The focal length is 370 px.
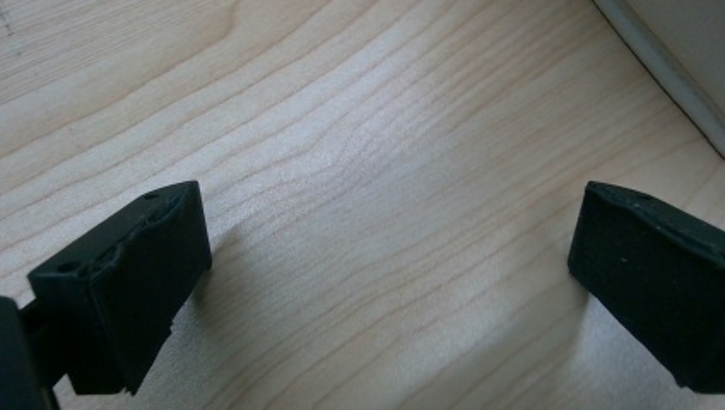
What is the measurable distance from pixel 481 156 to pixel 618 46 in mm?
67

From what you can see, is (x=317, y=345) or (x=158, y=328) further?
(x=317, y=345)

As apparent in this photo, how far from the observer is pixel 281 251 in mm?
97

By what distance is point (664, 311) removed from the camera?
6.5 cm

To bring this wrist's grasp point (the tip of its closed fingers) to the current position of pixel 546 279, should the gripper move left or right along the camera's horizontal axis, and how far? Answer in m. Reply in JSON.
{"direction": "right", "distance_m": 0.037}

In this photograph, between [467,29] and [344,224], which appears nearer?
[344,224]

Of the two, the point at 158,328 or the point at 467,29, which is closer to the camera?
the point at 158,328

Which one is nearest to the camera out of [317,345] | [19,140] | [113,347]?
[113,347]

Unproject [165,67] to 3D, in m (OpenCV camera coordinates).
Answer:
(-0.064, -0.045, 0.120)

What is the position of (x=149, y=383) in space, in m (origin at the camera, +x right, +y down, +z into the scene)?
(-0.049, 0.041, 0.085)

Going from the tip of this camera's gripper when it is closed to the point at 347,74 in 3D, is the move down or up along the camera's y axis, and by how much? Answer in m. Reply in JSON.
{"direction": "up", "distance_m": 0.044}

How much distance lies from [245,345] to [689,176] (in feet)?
0.428

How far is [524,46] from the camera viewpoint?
124mm

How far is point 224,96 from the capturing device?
116 mm

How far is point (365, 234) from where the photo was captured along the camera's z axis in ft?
0.325

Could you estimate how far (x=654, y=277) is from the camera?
66 mm

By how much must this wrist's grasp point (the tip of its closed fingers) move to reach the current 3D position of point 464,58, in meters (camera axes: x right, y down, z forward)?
(0.024, -0.050, 0.010)

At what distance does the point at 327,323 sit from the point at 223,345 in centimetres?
2.5

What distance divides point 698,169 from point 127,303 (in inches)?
5.73

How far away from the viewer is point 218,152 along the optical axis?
108mm

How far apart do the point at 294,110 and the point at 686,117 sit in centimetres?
12.1

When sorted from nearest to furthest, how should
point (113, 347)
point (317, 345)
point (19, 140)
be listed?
point (113, 347)
point (317, 345)
point (19, 140)

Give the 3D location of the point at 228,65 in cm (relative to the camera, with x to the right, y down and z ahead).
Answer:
(-4.4, -4.5, 12.0)

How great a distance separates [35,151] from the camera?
0.352ft

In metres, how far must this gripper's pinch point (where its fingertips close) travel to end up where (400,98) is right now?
0.036

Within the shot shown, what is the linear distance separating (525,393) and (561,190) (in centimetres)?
5.5

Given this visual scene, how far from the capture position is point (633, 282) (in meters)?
0.070
